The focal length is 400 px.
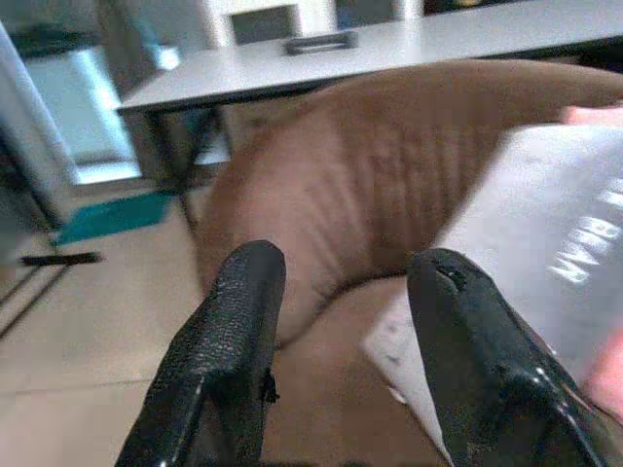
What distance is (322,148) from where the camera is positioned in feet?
2.289

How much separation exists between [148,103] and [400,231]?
59.3cm

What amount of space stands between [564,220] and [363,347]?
35.0 centimetres

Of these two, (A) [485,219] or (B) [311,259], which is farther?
(B) [311,259]

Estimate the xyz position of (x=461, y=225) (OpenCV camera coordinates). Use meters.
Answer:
(0.190, -0.011, 0.523)

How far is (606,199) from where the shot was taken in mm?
395

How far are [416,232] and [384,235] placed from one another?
59 millimetres

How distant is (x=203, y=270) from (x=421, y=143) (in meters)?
0.427

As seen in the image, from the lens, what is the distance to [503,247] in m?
0.447

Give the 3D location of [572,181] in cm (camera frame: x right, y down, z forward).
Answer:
(27.5, -5.7, 42.8)

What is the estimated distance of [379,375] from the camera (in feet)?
1.917

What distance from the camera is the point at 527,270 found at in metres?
0.415

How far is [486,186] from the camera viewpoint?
527 mm

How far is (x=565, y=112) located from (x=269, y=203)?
1.660 ft

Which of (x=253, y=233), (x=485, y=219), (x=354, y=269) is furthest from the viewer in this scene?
(x=354, y=269)

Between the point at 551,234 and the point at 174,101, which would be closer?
the point at 551,234

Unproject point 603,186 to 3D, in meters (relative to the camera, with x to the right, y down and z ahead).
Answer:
(0.291, -0.049, 0.404)

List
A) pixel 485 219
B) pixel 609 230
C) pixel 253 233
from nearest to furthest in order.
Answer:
pixel 609 230, pixel 485 219, pixel 253 233

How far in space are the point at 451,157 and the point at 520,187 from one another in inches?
9.17

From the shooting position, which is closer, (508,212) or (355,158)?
(508,212)

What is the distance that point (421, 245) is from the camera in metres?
0.743

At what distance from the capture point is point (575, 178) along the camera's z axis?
16.86 inches

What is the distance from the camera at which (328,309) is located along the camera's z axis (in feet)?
2.440
